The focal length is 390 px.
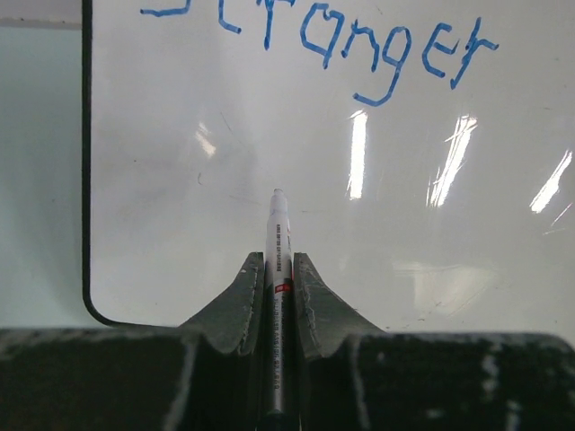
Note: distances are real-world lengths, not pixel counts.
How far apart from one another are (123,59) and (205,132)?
66 millimetres

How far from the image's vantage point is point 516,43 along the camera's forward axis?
24.3 centimetres

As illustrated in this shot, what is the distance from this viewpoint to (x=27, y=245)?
0.32 m

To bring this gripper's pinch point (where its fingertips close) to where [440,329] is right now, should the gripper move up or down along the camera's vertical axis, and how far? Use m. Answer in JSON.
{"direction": "down", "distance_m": 0.070}

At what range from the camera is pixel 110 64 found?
239 millimetres

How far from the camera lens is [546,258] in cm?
28.8

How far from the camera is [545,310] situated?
301 mm

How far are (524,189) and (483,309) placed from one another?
0.319 ft

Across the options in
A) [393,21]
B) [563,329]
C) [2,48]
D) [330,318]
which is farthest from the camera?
[2,48]

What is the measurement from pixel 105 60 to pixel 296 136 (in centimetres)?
12.8

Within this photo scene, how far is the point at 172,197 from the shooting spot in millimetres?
266

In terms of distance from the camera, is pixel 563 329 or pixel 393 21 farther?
pixel 563 329

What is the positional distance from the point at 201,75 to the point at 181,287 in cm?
15.0

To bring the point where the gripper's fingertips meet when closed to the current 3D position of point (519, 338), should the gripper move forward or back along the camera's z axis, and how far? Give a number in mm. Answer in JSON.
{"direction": "back", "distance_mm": 113}

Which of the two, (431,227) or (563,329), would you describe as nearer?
(431,227)

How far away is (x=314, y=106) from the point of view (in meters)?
0.25

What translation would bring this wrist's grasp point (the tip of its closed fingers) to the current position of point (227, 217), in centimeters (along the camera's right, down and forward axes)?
(-4.0, -1.8, 12.2)

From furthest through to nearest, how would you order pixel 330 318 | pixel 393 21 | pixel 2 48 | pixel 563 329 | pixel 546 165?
pixel 2 48
pixel 563 329
pixel 546 165
pixel 393 21
pixel 330 318

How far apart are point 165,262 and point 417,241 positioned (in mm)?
184

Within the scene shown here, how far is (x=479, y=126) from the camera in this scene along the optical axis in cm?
25.8

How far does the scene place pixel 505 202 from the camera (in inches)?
10.82

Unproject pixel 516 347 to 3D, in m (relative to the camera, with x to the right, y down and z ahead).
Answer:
(0.021, 0.012, 0.035)

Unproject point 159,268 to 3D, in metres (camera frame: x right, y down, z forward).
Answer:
(-0.093, 0.038, 0.281)

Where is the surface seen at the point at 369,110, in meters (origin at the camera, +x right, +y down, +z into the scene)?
(0.054, -0.069, 0.253)

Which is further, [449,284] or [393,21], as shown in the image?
[449,284]

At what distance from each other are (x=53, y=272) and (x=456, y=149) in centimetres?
32.7

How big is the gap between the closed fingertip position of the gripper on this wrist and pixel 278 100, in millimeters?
137
